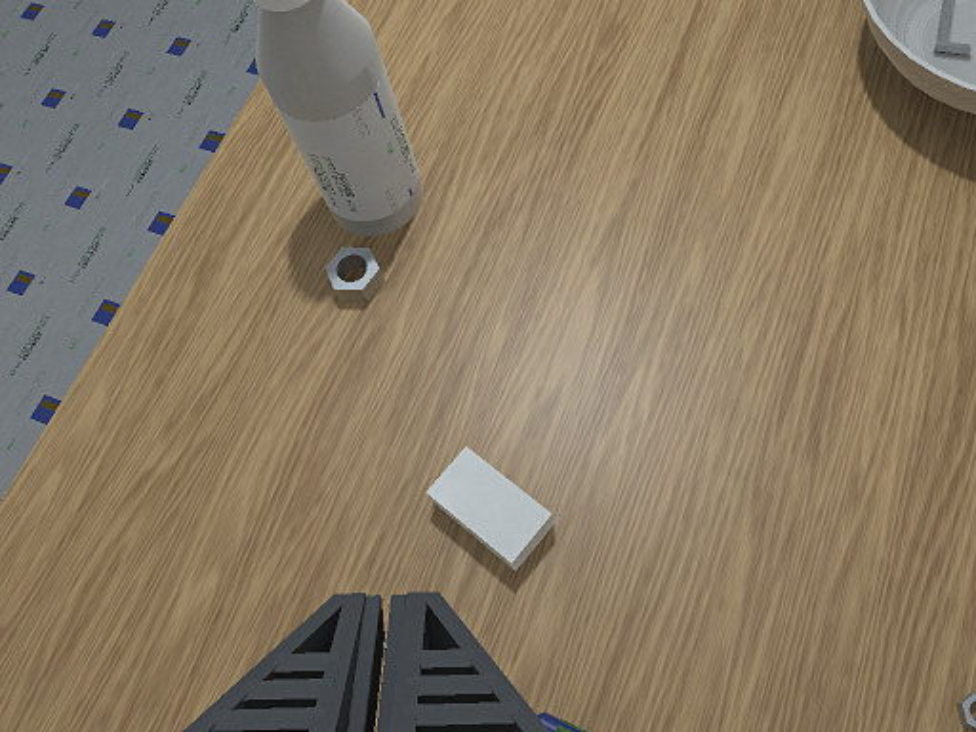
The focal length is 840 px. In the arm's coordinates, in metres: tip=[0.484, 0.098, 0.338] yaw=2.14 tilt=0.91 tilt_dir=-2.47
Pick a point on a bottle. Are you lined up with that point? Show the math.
Bottle: pixel (340, 111)
Spot straight below the gripper: (550, 706)
Error right in the picture ~ -0.073 m
Error up in the picture ~ 0.245 m
Picture right, in the arm's axes = (cos(yaw), sin(yaw)) = (cos(2.14), sin(2.14)) = (-0.539, 0.842)
Picture up, in the arm's axes = (-sin(yaw), cos(yaw)) = (-0.842, -0.539)
Move = error right * picture right + error up * picture up = -0.073 * (-0.539, 0.842) + 0.245 * (-0.842, -0.539) = (-0.167, -0.194) m
Goal = tip + move = (0.484, 0.098) + (-0.167, -0.194) = (0.317, -0.096) m
Distance to move = sqrt((-0.167)**2 + (-0.194)**2) = 0.256 m
Lined up (within 0.02 m)? 0.256 >= 0.02, so no
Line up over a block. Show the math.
Block: pixel (490, 508)
Spot straight below the gripper: (550, 706)
Error right in the picture ~ -0.021 m
Error up in the picture ~ 0.082 m
Picture right, in the arm's axes = (cos(yaw), sin(yaw)) = (cos(2.14), sin(2.14)) = (-0.539, 0.842)
Picture up, in the arm's axes = (-sin(yaw), cos(yaw)) = (-0.842, -0.539)
Move = error right * picture right + error up * picture up = -0.021 * (-0.539, 0.842) + 0.082 * (-0.842, -0.539) = (-0.058, -0.062) m
Goal = tip + move = (0.484, 0.098) + (-0.058, -0.062) = (0.426, 0.036) m
Distance to move = sqrt((-0.058)**2 + (-0.062)**2) = 0.085 m
Lined up already (within 0.02 m)? 0.085 >= 0.02, so no
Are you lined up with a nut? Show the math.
Nut: pixel (345, 265)
Spot straight below the gripper: (550, 706)
Error right in the picture ~ -0.097 m
Error up in the picture ~ 0.222 m
Picture right, in the arm's axes = (cos(yaw), sin(yaw)) = (cos(2.14), sin(2.14)) = (-0.539, 0.842)
Picture up, in the arm's axes = (-sin(yaw), cos(yaw)) = (-0.842, -0.539)
Move = error right * picture right + error up * picture up = -0.097 * (-0.539, 0.842) + 0.222 * (-0.842, -0.539) = (-0.135, -0.201) m
Goal = tip + move = (0.484, 0.098) + (-0.135, -0.201) = (0.349, -0.103) m
Distance to move = sqrt((-0.135)**2 + (-0.201)**2) = 0.242 m
Lined up (within 0.02 m)? 0.242 >= 0.02, so no
